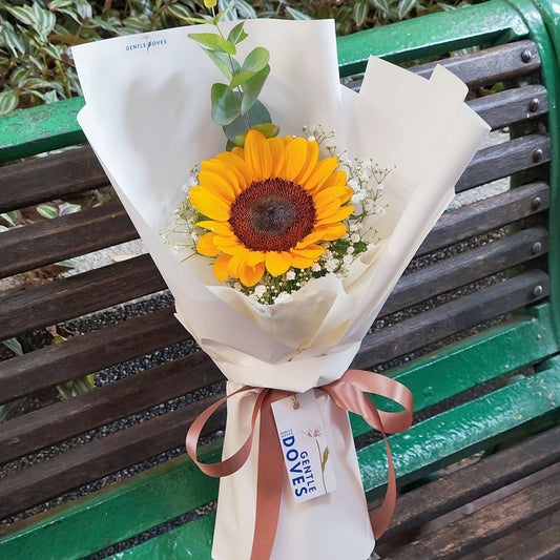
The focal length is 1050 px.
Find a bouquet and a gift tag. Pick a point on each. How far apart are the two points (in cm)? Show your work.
Bouquet: at (280, 245), depth: about 85.1 cm
Gift tag: at (304, 446), depth: about 92.1 cm
Offset in the image plane: about 17.5 cm
Depth offset = 92.1 - 85.1 = 7.0 cm
Straight-line distance = sqrt(offset in the image plane^2 + depth offset^2) = sqrt(17.5^2 + 7.0^2) = 18.8 cm
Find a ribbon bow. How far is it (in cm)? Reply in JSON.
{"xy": [272, 448], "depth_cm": 92.1}
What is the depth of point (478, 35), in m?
1.105
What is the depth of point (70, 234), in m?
0.987
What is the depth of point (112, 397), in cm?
102.6
